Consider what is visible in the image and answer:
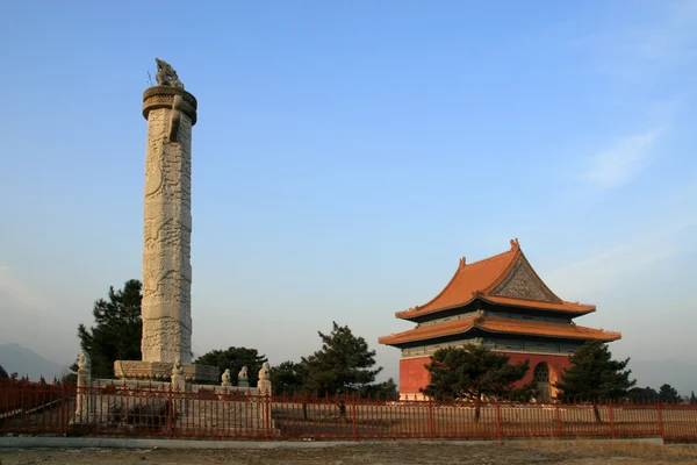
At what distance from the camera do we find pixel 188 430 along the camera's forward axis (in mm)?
9227

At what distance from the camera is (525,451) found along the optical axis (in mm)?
10383

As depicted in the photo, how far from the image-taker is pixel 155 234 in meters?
12.4

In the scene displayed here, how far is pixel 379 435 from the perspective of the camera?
10.6 m

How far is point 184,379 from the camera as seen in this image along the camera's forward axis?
36.4 ft

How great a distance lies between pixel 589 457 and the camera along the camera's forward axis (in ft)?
32.6

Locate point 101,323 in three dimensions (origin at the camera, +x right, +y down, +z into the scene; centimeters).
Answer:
(-872, 322, 2200)

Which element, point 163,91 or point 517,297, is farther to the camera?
point 517,297

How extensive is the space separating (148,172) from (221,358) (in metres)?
18.3

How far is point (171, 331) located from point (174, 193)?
276 cm

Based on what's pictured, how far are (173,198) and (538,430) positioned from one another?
8.62m

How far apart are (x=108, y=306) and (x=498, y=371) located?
13.7 m

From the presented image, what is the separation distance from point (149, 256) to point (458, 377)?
30.4 ft

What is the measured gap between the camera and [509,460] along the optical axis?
9070mm

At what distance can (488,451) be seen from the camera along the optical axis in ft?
33.3

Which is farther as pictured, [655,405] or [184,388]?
[655,405]

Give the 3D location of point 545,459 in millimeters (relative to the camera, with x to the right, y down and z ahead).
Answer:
(2971, 3426, 9398)

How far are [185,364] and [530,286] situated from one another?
2149 cm

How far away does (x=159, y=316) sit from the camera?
12008mm

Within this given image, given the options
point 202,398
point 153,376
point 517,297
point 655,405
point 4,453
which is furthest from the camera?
point 517,297

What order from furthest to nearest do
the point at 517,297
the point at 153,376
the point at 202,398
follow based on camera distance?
the point at 517,297
the point at 153,376
the point at 202,398

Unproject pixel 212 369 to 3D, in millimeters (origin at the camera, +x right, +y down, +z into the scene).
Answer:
(-2821, 2821, 12875)

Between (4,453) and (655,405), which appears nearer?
(4,453)
